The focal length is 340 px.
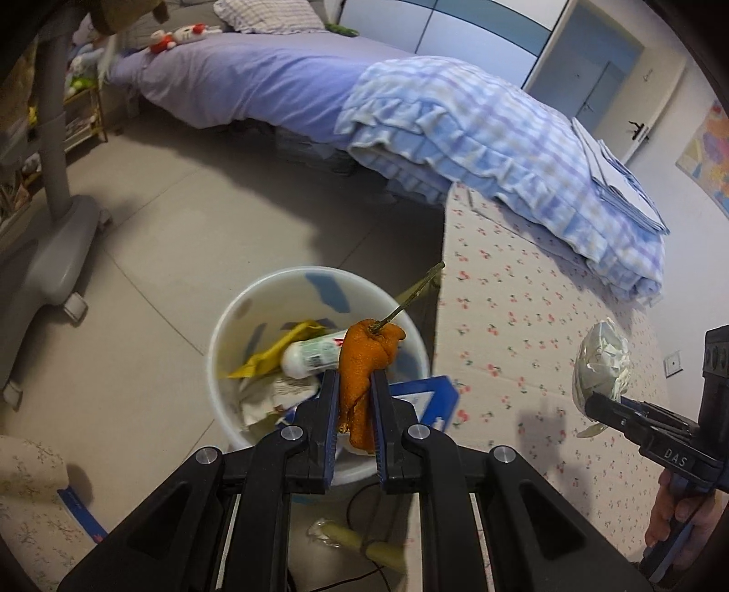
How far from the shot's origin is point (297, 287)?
10.49 inches

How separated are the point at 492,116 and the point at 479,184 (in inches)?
5.03

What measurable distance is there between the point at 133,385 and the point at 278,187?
2.134 feet

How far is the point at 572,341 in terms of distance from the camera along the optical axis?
310 millimetres

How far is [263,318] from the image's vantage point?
26.6 centimetres

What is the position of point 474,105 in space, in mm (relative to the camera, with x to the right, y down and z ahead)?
(196, -334, 345)

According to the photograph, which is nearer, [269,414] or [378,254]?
[269,414]

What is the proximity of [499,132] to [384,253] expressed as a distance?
43.7cm

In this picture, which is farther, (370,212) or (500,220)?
(370,212)

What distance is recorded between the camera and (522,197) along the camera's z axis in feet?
1.158

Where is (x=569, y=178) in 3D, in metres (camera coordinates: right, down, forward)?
(0.353, -0.216, 0.329)

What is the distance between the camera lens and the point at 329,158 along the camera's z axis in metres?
0.798

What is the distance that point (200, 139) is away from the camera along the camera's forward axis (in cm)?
81.6

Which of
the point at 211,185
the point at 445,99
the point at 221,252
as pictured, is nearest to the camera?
the point at 445,99

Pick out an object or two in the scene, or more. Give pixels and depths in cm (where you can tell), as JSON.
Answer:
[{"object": "bottle", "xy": [314, 353], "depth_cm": 25.7}, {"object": "purple bed", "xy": [254, 78], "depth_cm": 48.8}, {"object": "grey wheeled stand", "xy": [49, 237]}, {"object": "blue plaid quilt", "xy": [479, 145], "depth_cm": 36.6}, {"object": "wrapper", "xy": [355, 541], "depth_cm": 28.8}, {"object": "blue box", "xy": [430, 396], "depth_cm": 17.8}]

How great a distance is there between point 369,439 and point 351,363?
3.2cm

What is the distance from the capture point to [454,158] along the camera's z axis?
0.389 meters

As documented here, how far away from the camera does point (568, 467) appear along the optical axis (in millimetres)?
211
